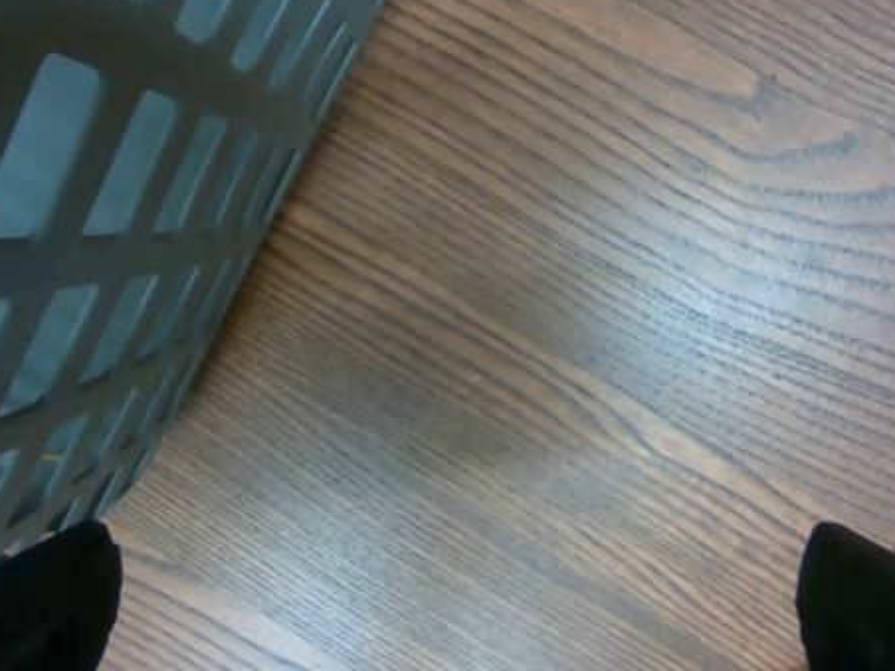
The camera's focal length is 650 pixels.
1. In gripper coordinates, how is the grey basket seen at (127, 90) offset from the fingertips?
left 4.9 centimeters, up 6.2 centimeters, forward 3.4 centimeters
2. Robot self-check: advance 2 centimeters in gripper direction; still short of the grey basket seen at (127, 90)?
yes
